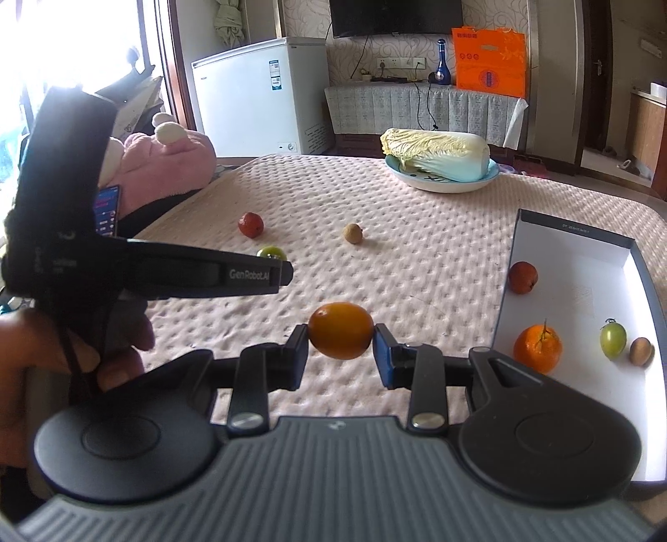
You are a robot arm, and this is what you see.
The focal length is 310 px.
Operator: Work out whether the grey box at <584, 267> or the point at <433, 514> is the more distant one.
Robot: grey box at <584, 267>
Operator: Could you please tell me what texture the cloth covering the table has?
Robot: A quilted, dimpled texture
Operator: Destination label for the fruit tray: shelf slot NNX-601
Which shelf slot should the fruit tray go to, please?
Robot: NNX-601
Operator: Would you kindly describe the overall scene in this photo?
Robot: A black two-jawed gripper holds a round orange fruit above a table in a home, with a hand visible on the left. Other small fruits are spread on the table and in a shallow white-bottomed tray, and a leafy cabbage rests on a plate farther back. Behind the table are a white chest freezer, a wall-mounted screen and a bright orange bag.
Operator: Which one is less deep in the scene, the point at <187, 76> or the tangerine at <537, 348>?
Robot: tangerine at <537, 348>
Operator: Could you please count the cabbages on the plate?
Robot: One
